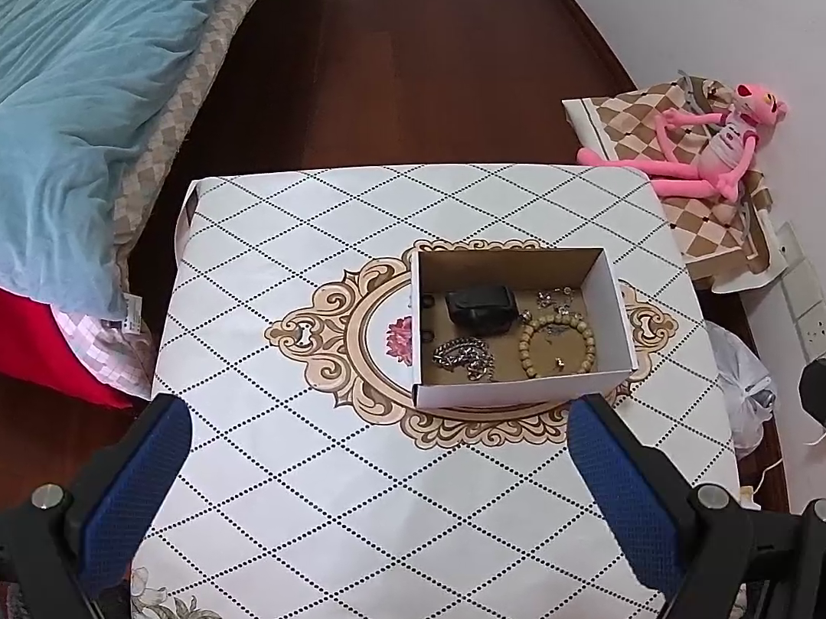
Dragging a cursor across the photo from the left edge to the right edge, which would it pass first, the pink plush toy or the black watch?
[1] the pink plush toy [2] the black watch
2
If you ran a tape measure from the lens to each object, which of the black watch or the pink plush toy would give the larger reading?
[1] the black watch [2] the pink plush toy
2
In a depth map from this camera where larger values mean farther, would the pink plush toy have a smaller value than the black watch?
[1] no [2] yes
1
A curtain drawn across the picture starting from the left side would cover which first, the pink plush toy or the black watch?
[1] the pink plush toy [2] the black watch
2
Suppose the image is rotated 180 degrees. Which of the pink plush toy or the black watch would end up nearer the bottom edge?
[1] the black watch [2] the pink plush toy
2
